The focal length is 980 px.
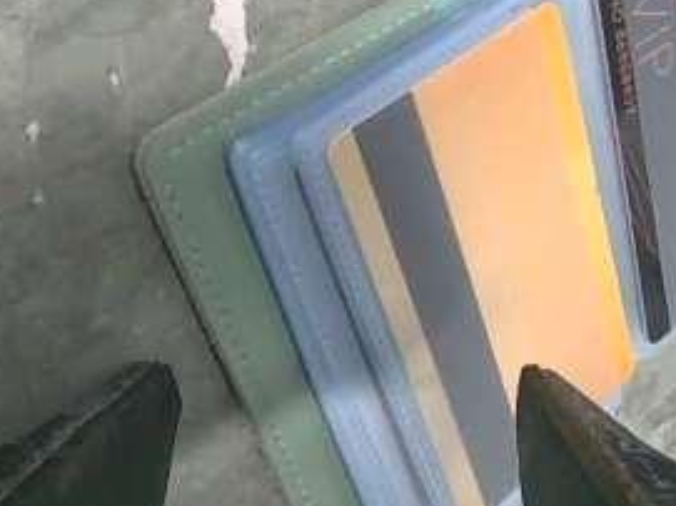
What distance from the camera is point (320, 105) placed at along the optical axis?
0.495 feet

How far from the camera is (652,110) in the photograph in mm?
193

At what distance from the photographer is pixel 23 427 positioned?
14.3 centimetres

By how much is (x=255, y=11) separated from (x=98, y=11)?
0.081 ft

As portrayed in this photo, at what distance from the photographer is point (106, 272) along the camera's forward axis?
0.474 feet

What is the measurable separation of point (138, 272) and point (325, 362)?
0.123 feet

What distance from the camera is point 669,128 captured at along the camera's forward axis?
0.198 metres

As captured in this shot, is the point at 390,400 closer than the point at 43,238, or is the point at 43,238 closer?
the point at 43,238

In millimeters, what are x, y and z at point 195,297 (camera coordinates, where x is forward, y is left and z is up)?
(154, 22, -7)

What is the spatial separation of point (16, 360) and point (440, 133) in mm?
75

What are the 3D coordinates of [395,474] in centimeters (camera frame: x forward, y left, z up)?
(18.2, -1.1, -4.2)

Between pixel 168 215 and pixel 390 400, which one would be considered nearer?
pixel 168 215

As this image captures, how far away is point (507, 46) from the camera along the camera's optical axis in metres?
0.166

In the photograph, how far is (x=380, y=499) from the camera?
0.604 ft

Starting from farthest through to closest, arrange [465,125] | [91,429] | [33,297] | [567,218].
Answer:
[567,218]
[465,125]
[33,297]
[91,429]

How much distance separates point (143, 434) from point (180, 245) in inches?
1.18

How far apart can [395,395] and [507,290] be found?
2.9 centimetres

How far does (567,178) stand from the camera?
182mm

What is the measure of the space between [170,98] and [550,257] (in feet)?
0.261

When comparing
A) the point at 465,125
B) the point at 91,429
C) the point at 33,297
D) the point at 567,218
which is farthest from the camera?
the point at 567,218

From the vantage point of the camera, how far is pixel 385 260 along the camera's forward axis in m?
0.162

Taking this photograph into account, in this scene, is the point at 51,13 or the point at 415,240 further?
the point at 415,240

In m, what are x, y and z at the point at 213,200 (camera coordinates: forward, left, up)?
(0.152, 0.019, 0.008)
